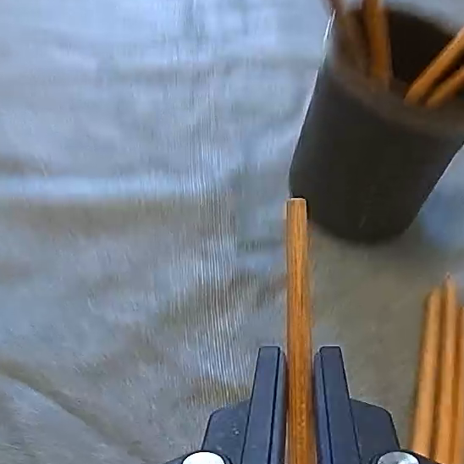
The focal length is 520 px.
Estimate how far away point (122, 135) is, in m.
0.284
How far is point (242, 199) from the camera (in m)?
0.274
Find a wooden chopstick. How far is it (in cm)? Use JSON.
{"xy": [443, 63], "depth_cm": 23.3}
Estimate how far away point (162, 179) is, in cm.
27.0
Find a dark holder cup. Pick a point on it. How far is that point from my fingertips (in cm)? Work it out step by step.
Where the fingertips would meet: at (300, 363), depth ≈ 13.1 cm
Dark holder cup: at (372, 155), depth ≈ 22.5 cm
Ahead = object depth - fingertip depth = 22.5 - 13.1 = 9.4 cm
Right of the fingertips ≈ 3.2 cm
Down from the fingertips ≈ -6.7 cm
Total distance = √(ahead² + right² + down²) = √(9.4² + 3.2² + (-6.7)²) = 12.0 cm
